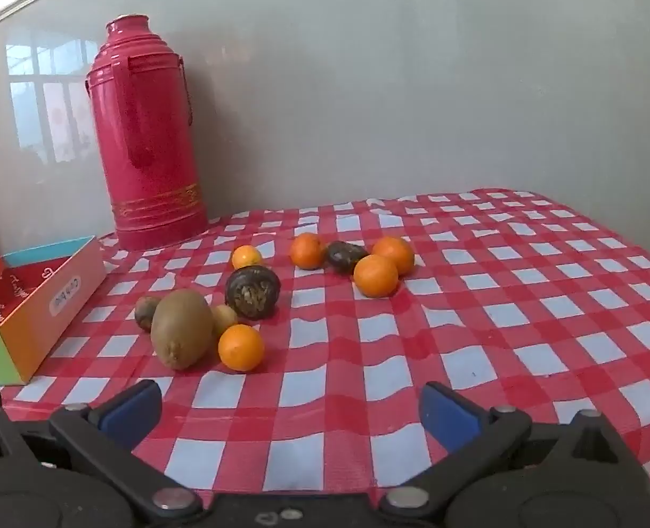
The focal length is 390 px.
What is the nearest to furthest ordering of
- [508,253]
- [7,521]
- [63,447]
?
[7,521], [63,447], [508,253]

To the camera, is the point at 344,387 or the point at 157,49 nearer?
the point at 344,387

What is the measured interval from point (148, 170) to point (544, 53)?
0.721 metres

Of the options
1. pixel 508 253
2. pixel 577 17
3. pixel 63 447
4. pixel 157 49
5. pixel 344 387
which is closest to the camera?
pixel 63 447

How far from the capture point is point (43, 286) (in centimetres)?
30.6

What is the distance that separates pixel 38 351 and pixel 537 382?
39.6cm

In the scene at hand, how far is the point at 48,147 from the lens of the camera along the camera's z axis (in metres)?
0.627

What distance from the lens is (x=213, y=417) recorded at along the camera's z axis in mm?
223

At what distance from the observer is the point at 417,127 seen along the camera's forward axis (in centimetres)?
64.7

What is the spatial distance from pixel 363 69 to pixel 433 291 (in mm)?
438

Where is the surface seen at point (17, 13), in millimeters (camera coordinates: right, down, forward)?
(-619, -549, 513)

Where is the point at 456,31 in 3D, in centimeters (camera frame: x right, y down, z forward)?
(23.7, -40.8, 58.3)

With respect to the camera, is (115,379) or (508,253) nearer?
(115,379)

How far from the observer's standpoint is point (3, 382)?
0.247m

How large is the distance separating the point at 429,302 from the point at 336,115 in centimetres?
42.3

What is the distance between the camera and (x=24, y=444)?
0.189ft

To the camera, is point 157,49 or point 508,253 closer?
point 508,253

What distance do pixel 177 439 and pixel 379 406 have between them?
0.397 ft

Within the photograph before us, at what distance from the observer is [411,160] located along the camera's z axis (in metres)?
0.667

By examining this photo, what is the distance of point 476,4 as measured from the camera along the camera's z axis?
563mm

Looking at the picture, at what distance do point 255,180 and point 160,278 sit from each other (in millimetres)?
292

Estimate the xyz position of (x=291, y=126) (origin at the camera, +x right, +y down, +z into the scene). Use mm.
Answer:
(-53, -233, 643)

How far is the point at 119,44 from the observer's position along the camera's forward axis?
1.489 feet
